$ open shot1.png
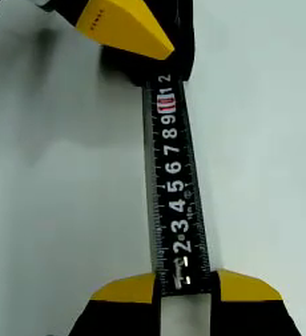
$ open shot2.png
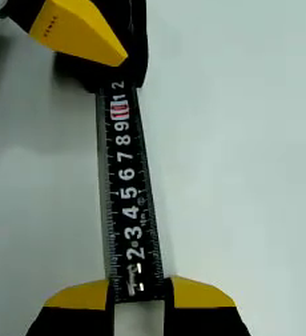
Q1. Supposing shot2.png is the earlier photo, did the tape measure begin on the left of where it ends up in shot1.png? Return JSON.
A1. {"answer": "yes"}

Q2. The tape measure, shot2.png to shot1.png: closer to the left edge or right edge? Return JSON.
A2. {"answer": "right edge"}

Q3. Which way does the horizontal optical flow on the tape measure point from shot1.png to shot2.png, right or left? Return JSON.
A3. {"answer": "left"}

